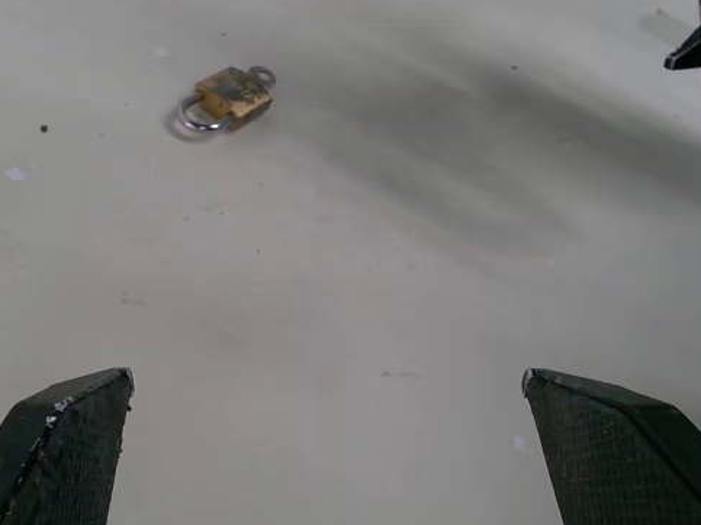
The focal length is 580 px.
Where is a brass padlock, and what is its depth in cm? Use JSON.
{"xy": [232, 96], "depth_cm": 22.4}
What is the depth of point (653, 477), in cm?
6.8
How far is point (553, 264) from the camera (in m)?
0.240
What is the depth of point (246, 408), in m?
0.161
